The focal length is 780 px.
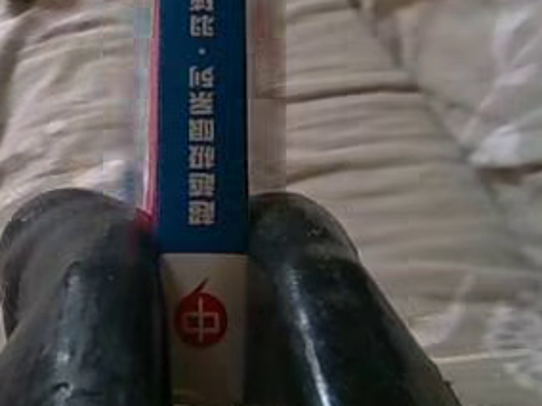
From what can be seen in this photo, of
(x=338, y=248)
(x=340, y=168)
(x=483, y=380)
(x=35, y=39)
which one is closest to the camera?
(x=338, y=248)

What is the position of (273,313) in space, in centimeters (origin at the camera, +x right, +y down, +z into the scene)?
(0.0, 1.1, 7.7)

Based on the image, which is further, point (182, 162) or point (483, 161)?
point (483, 161)

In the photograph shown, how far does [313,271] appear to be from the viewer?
0.078 meters

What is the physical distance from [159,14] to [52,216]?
2.9cm

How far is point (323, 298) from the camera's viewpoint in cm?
7.3

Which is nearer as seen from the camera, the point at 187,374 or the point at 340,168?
the point at 187,374

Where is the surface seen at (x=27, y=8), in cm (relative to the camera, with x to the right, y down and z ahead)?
(-18.5, -14.8, 55.8)

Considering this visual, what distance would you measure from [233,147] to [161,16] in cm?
1.9

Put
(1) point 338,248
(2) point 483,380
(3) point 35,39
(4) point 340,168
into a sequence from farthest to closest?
1. (3) point 35,39
2. (4) point 340,168
3. (2) point 483,380
4. (1) point 338,248

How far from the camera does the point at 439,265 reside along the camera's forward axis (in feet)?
1.311

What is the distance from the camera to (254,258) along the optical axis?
8.6cm

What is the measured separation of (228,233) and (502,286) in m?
0.323

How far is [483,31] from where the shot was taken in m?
0.404

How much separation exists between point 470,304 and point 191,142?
31.7 centimetres

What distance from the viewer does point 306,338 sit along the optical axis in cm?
7.0

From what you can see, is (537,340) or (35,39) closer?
(537,340)

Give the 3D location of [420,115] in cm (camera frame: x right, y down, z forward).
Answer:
(8.5, -5.2, 46.4)

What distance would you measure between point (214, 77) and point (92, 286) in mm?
32

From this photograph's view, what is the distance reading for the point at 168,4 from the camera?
92mm

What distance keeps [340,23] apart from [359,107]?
0.259 feet

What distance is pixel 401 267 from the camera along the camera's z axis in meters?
0.401

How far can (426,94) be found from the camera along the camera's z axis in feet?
1.498
